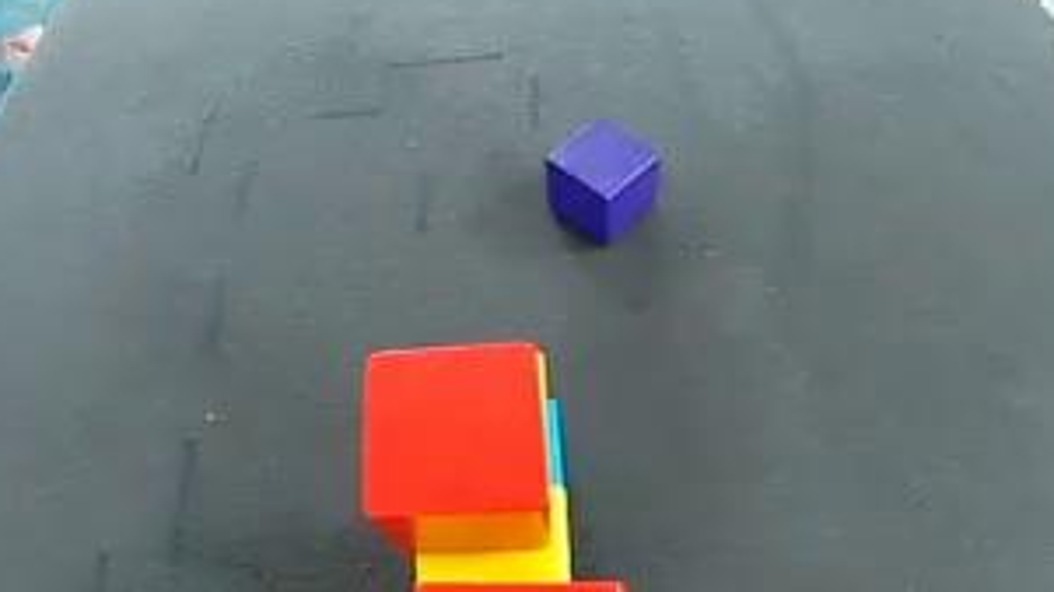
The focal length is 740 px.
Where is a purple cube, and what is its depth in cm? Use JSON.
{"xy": [604, 176], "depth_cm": 26.1}
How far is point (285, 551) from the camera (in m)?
0.23
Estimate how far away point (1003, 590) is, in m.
0.21
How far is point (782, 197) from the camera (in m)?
0.29
